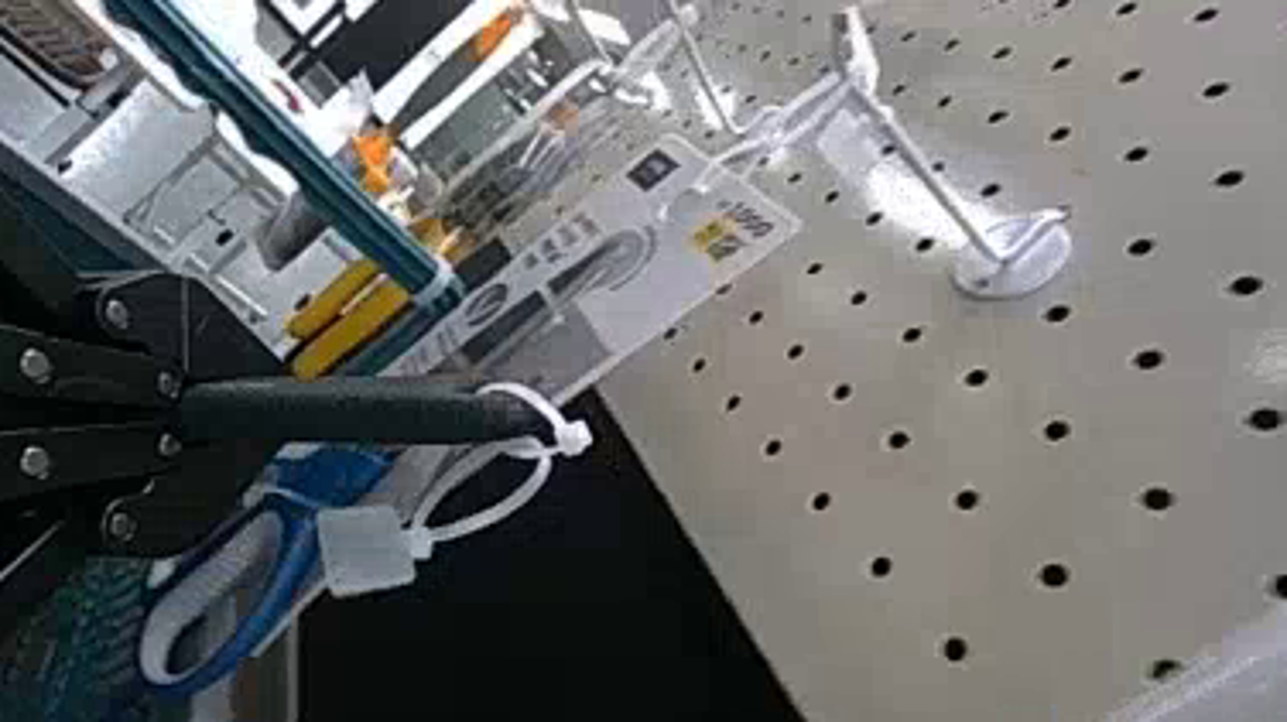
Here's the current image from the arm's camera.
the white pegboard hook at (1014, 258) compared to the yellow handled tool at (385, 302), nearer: The white pegboard hook
